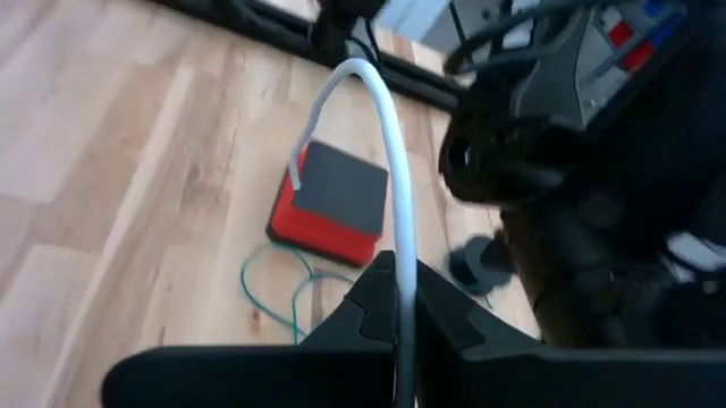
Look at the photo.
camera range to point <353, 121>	512 millimeters
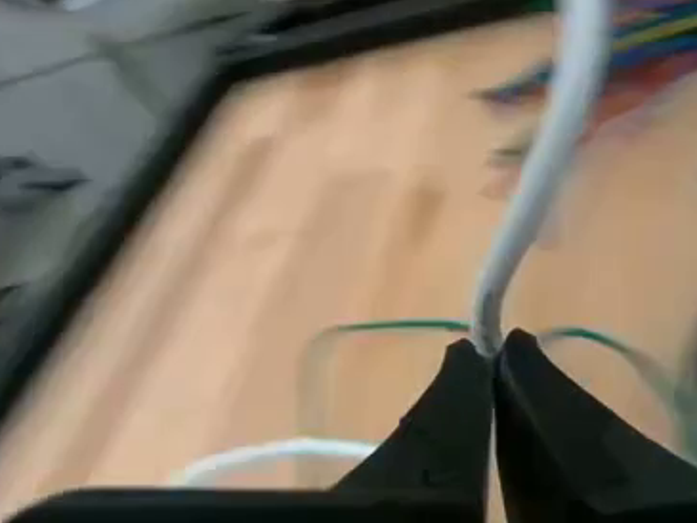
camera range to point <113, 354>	350 millimeters
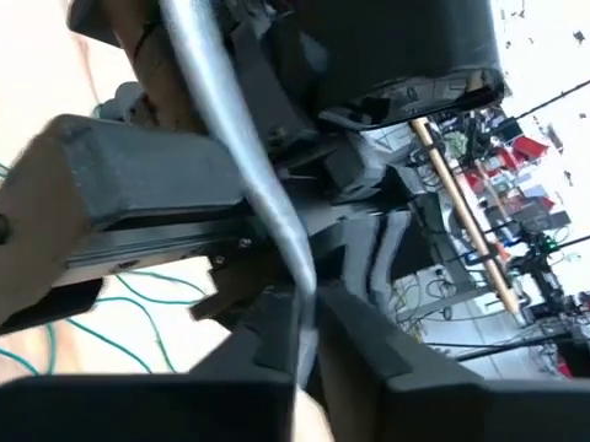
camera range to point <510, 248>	2416 millimeters
